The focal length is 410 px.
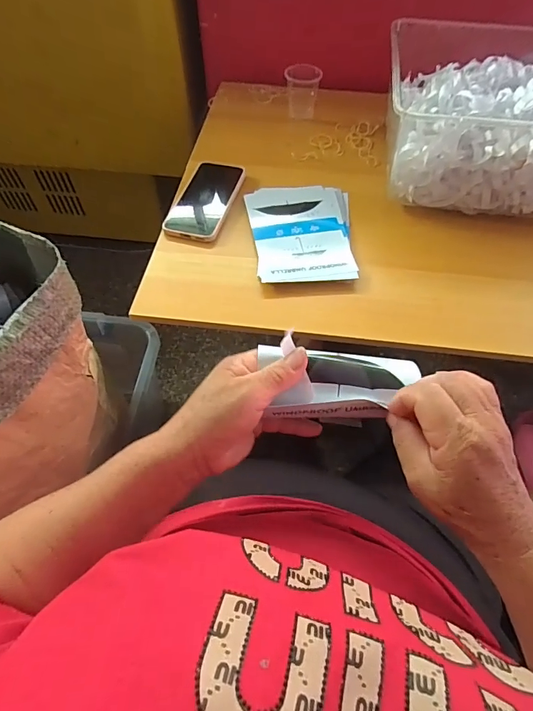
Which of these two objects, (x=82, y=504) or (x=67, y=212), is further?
(x=67, y=212)

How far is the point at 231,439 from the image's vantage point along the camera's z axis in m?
0.275

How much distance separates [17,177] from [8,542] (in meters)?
1.288

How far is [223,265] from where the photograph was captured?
0.533 m

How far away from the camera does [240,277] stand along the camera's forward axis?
1.711 ft

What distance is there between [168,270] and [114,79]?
0.661 m

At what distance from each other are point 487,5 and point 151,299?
74.3cm

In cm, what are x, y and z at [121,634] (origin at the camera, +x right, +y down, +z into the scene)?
(-5.8, 11.1, 16.3)

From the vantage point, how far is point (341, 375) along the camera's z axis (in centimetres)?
29.5

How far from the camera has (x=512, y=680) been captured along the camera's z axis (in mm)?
185

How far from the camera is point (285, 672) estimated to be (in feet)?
0.517

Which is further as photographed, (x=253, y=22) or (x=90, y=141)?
(x=90, y=141)

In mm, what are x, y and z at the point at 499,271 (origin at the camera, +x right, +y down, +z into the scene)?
(361, -130, 635)

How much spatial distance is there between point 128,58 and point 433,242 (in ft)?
2.524

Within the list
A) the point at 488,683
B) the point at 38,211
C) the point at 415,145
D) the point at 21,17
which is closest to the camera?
the point at 488,683

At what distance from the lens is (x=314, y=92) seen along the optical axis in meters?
0.719

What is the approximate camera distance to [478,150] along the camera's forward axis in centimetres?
51.5

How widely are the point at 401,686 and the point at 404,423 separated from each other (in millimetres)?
148

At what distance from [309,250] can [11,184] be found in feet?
3.766

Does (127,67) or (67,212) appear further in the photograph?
(67,212)

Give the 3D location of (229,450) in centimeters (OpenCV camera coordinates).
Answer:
(-2.5, 6.6, 28.2)

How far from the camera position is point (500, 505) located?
0.770ft

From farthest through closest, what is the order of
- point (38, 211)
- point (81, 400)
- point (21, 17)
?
point (38, 211)
point (21, 17)
point (81, 400)
